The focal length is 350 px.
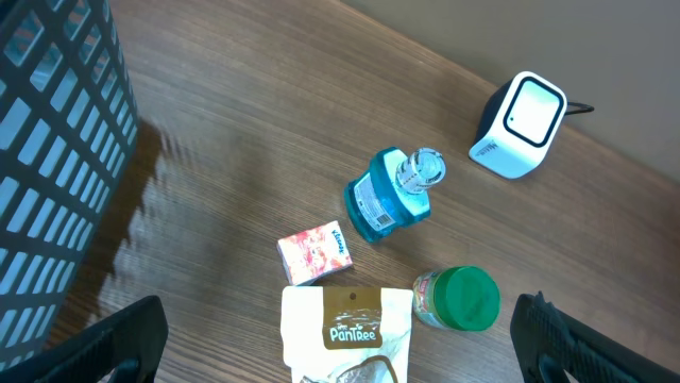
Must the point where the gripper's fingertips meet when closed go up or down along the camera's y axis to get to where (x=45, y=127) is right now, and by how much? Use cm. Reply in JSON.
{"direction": "up", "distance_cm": 7.2}

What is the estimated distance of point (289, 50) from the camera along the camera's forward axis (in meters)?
0.485

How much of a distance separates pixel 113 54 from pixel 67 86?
0.061m

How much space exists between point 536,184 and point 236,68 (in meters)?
0.472

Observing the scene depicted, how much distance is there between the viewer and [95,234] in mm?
356

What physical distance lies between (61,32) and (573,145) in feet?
2.204

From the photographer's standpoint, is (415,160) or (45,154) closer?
(45,154)

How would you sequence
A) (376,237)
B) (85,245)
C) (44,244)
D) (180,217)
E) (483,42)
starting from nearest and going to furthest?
(44,244) → (85,245) → (180,217) → (376,237) → (483,42)

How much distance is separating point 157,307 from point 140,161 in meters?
0.352

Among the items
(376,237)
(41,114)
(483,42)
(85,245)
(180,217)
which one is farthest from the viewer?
(483,42)

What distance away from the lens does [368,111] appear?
0.489m

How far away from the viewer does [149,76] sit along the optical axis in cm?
42.1

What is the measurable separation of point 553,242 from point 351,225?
313 mm

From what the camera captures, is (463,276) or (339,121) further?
(339,121)

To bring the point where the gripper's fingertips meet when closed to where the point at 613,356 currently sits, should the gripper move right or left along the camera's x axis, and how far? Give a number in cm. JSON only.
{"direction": "right", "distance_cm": 5.1}

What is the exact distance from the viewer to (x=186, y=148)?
0.407m

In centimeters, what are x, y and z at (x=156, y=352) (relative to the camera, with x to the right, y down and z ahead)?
(-4.9, 4.3, 9.2)

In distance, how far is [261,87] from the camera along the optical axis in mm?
456

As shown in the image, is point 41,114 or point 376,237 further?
point 376,237

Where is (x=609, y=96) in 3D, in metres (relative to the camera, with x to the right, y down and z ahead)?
(0.413, -0.147, 0.524)

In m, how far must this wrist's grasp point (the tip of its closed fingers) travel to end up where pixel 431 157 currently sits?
0.209

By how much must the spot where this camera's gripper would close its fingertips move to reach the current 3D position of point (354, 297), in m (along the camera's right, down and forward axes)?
(0.016, 0.082, 0.286)

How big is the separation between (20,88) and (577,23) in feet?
1.889

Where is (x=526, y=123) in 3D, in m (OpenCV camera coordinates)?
(0.253, -0.093, 0.467)

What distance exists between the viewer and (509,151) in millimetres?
469

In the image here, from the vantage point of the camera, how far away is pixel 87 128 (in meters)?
0.249

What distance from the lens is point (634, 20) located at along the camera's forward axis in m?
0.425
